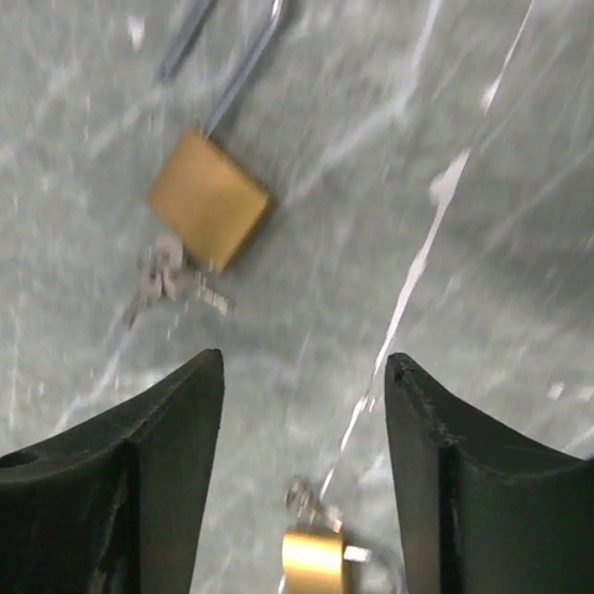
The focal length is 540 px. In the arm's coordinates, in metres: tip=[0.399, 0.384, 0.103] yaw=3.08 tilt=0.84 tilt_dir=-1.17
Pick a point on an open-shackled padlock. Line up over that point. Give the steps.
Open-shackled padlock: at (208, 198)
Spot straight below the gripper: (407, 311)
Gap right in the picture ≈ -0.089 m
Gap up in the picture ≈ 0.049 m
Picture right, in the arm's axes = (cos(yaw), sin(yaw)) = (cos(3.08), sin(3.08)) = (-0.998, 0.062)
Picture up, in the arm's axes = (-sin(yaw), cos(yaw)) = (-0.062, -0.998)
Move = gap right × picture right + gap up × picture up = -0.089 × (-0.998, 0.062) + 0.049 × (-0.062, -0.998) = (0.086, -0.054) m
New position = tip + move = (0.399, 0.384) + (0.086, -0.054) = (0.485, 0.330) m
Distance to move = √(0.086² + (-0.054)²) = 0.102 m
Lined up to begin with (within 0.02 m)? 0.102 ≥ 0.02, so no
